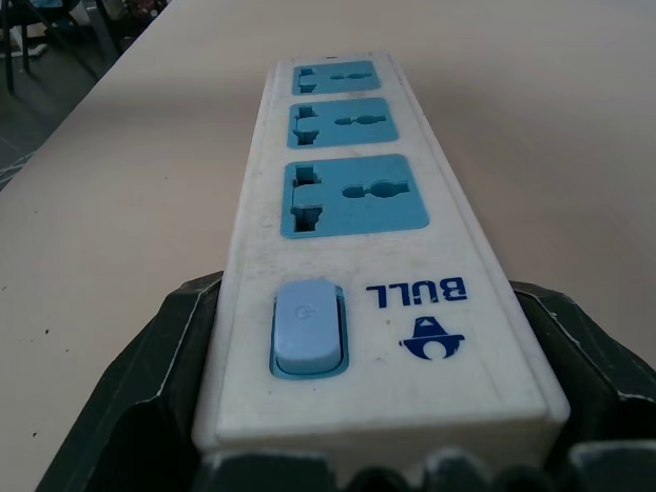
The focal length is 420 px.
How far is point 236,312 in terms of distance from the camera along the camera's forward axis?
73mm

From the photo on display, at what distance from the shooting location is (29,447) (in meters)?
0.10

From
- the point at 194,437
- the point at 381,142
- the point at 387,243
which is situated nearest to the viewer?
the point at 194,437

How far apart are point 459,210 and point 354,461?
57mm

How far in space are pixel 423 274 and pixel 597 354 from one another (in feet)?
0.10

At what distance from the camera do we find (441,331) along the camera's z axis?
0.07 meters

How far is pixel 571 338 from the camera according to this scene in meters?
0.07

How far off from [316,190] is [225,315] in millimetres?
41

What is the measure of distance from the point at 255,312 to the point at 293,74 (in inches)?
4.80

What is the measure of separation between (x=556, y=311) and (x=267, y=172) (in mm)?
74

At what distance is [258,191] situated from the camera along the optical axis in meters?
0.10

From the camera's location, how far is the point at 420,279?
0.08m

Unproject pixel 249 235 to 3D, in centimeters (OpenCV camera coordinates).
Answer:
(-1.7, -0.2, 9.0)

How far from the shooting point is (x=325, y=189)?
10.2 cm

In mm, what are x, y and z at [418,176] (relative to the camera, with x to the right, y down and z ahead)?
(22, -17, 104)

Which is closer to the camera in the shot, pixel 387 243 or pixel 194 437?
pixel 194 437

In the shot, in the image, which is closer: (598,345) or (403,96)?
(598,345)

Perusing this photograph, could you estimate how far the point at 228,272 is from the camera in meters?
0.08

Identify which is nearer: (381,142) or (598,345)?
(598,345)

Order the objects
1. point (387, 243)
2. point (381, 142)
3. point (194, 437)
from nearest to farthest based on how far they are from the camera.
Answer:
point (194, 437) < point (387, 243) < point (381, 142)

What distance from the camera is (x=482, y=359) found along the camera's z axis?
0.06 metres

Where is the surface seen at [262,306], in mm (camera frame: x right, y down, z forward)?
(-12, 11, 74)

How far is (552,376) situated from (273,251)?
54mm
